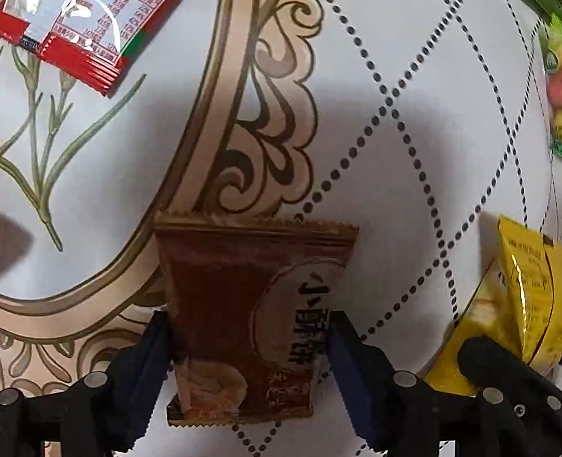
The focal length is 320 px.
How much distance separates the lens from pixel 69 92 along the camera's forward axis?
77 mm

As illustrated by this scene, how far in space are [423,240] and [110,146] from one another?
0.373 ft

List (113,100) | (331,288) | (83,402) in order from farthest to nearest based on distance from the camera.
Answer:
(331,288) → (113,100) → (83,402)

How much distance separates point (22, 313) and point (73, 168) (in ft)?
0.198

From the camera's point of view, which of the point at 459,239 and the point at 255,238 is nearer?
the point at 255,238

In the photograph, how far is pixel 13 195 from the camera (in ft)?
0.259

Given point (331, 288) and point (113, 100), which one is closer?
point (113, 100)

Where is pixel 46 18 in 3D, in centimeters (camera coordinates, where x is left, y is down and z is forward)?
(7.6, -7.2, 6.8)

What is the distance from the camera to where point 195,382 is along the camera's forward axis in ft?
0.345

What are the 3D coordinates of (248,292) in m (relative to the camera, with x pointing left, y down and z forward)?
(0.010, 0.020, 0.099)

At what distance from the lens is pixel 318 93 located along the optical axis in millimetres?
95

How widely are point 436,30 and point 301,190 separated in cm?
8.9

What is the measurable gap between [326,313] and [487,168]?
90 millimetres

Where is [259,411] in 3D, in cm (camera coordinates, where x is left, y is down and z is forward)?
(0.7, 7.7, 11.8)

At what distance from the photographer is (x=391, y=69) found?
0.319ft

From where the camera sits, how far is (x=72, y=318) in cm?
9.3

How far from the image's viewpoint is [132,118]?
0.085 meters

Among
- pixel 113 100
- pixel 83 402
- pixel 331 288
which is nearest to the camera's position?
pixel 83 402

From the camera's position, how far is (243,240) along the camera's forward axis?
9.3 centimetres

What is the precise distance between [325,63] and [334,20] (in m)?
0.018

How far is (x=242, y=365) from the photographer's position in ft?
0.351

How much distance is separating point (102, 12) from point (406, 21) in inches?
4.24

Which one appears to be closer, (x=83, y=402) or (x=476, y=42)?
(x=83, y=402)
